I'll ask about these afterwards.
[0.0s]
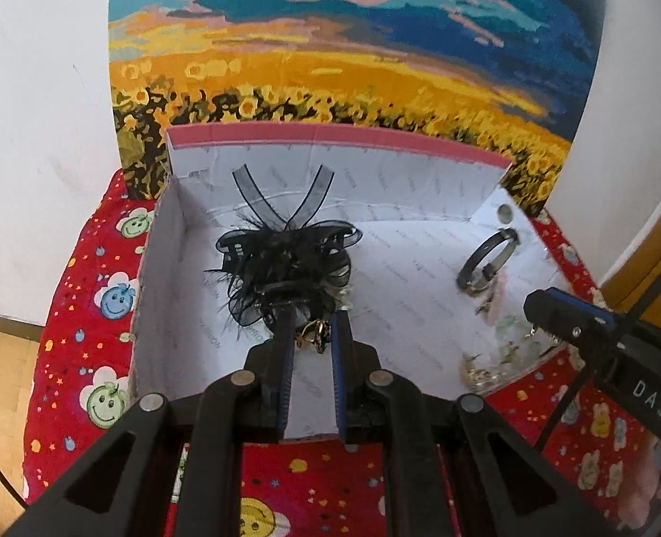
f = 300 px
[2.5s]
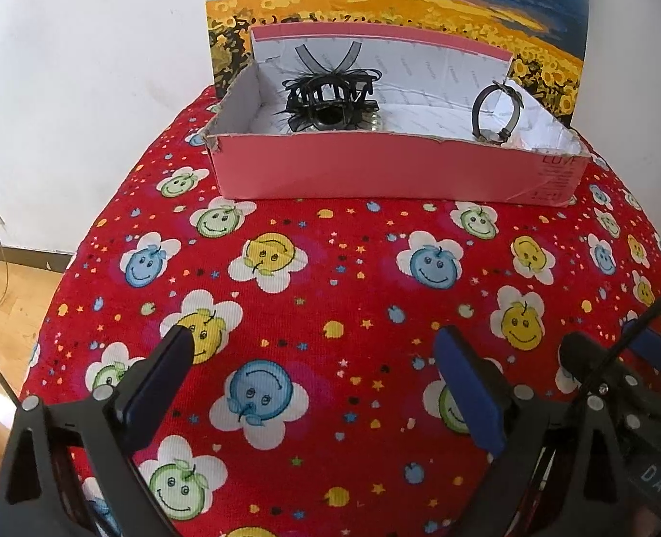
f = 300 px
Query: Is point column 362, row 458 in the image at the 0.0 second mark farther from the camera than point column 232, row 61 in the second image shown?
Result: nope
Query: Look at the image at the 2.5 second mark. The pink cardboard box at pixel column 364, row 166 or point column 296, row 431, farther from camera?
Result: the pink cardboard box at pixel column 364, row 166
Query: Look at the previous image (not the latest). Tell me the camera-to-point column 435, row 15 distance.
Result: about 15.5cm
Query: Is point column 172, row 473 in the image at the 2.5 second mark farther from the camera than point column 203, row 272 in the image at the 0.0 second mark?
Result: nope
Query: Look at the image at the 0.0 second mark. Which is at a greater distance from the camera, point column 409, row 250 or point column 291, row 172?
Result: point column 409, row 250
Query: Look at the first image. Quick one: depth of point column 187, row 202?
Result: about 19.4cm
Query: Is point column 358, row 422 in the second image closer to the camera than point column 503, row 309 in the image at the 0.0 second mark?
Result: yep
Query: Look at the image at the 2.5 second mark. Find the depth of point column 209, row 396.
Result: about 11.0cm
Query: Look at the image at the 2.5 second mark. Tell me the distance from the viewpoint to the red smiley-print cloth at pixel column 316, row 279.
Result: about 14.7cm
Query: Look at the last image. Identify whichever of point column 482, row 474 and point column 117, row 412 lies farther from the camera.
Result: point column 482, row 474
